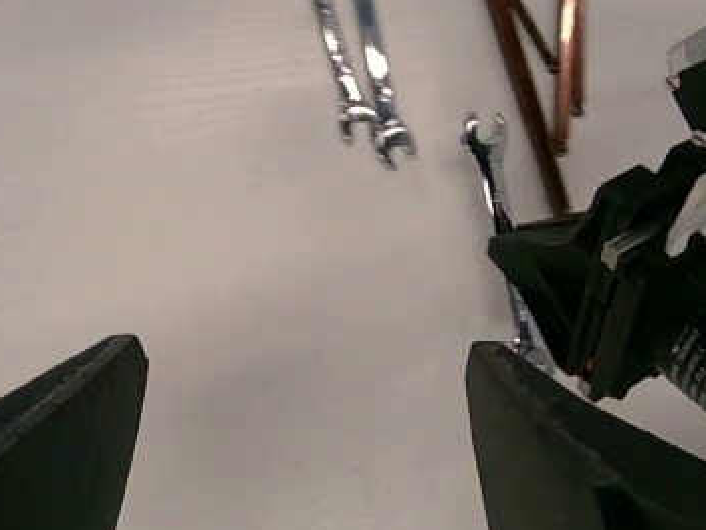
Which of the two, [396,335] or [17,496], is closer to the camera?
[17,496]

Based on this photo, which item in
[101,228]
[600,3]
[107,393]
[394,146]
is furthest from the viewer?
[600,3]

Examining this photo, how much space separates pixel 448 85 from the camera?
15.85 inches

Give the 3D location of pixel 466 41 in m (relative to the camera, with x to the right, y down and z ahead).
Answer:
(0.058, -0.114, 0.404)

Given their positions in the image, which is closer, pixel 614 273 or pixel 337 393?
pixel 614 273

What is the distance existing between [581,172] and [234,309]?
0.217 meters

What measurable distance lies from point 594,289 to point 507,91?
15.5 cm

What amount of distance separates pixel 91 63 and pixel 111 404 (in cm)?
22.9

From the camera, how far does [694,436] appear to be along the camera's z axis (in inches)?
20.77

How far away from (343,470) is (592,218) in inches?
7.32

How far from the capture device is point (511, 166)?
1.403ft

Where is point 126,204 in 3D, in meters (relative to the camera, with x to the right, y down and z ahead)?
(-0.097, -0.026, 0.335)

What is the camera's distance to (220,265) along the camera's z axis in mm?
358

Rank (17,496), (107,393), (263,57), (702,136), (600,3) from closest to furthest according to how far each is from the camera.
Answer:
(17,496)
(107,393)
(702,136)
(263,57)
(600,3)

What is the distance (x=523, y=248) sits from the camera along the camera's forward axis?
35.9 centimetres

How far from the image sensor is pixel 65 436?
107 millimetres

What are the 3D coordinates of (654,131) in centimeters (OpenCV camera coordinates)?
(18.0, -7.9, 47.3)

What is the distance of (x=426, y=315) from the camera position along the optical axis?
1.358ft

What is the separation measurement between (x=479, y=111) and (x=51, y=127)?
0.697 feet

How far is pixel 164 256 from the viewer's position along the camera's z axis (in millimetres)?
346

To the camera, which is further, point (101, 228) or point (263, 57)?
point (263, 57)

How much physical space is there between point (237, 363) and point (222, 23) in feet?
0.506

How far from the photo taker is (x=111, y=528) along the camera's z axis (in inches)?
5.16
